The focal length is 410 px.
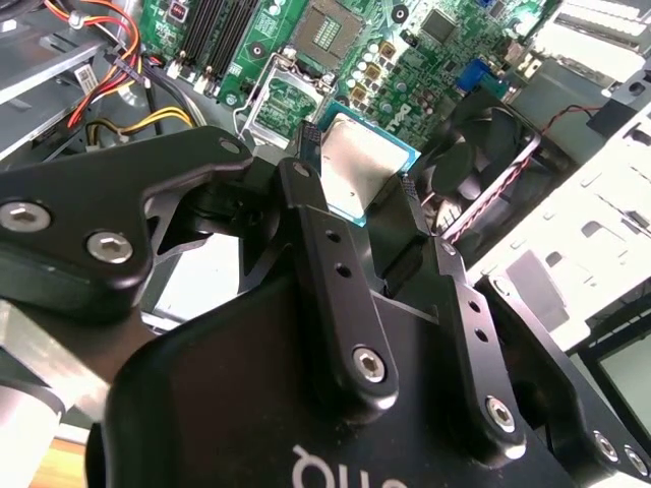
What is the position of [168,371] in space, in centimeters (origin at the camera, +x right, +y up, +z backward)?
(-2.2, -1.9, -5.8)

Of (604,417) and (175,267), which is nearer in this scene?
(604,417)

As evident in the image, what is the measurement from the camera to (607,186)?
38.2 cm

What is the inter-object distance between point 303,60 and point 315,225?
24.7cm

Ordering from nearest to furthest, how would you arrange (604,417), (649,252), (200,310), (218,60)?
(604,417) < (200,310) < (218,60) < (649,252)

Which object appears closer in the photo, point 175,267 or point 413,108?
point 175,267

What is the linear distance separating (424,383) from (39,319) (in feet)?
0.227

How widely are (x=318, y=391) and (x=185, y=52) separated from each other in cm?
29.5

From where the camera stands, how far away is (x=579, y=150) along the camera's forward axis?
195 mm

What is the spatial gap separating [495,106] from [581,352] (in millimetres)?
1658

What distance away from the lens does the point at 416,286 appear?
0.118m

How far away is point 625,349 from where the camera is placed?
1391 millimetres

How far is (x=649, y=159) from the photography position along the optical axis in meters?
0.361

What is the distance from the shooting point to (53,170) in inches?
2.86

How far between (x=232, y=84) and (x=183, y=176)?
249 millimetres

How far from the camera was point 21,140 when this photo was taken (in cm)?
24.3

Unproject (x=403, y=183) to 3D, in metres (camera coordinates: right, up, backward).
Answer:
(0.030, 0.022, -0.154)

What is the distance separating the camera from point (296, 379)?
67 millimetres

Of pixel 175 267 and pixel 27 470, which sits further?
pixel 27 470

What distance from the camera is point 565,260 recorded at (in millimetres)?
431

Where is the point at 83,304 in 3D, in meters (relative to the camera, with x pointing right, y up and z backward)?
(-0.038, -0.010, -0.063)

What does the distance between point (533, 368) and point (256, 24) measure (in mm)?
281

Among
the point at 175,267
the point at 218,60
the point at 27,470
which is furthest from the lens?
the point at 27,470
